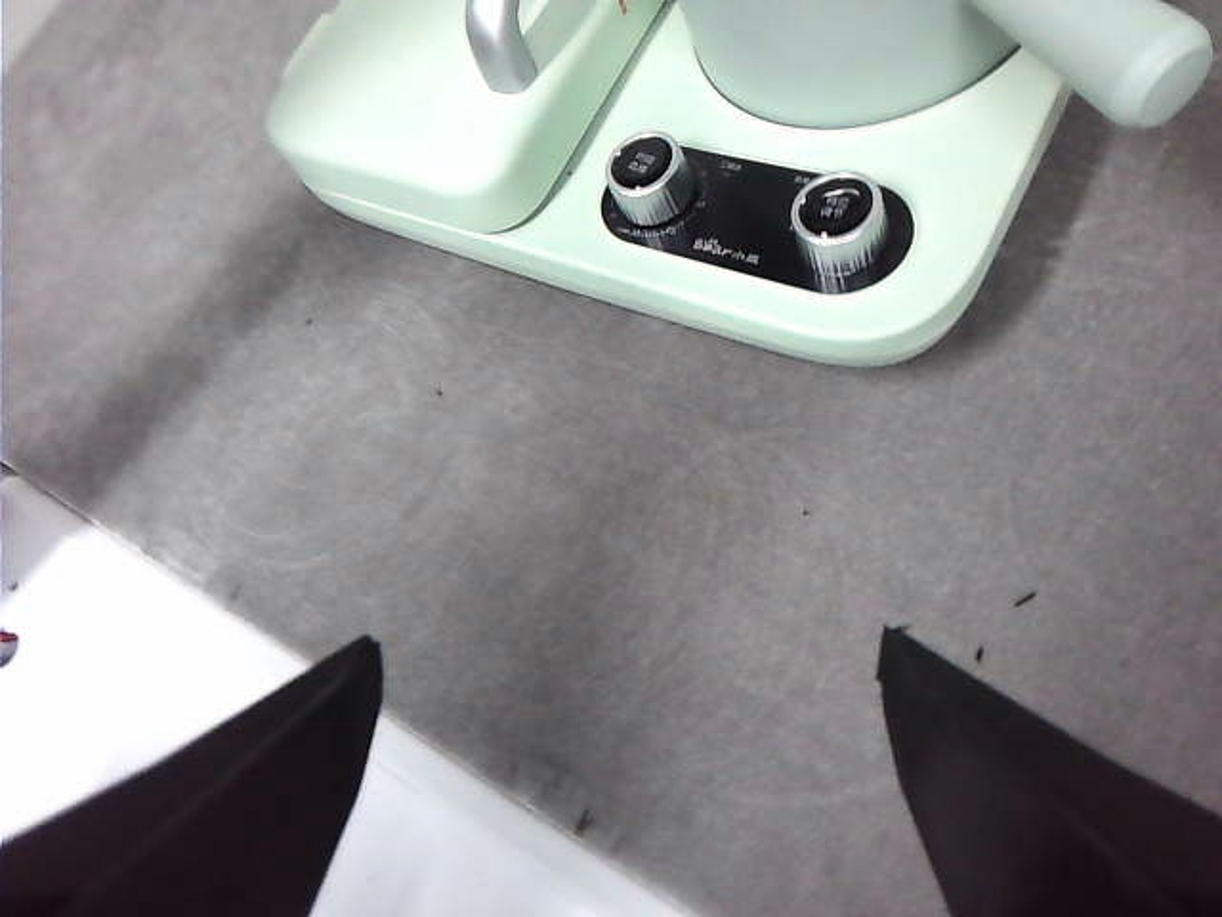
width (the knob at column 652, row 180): 33 millimeters
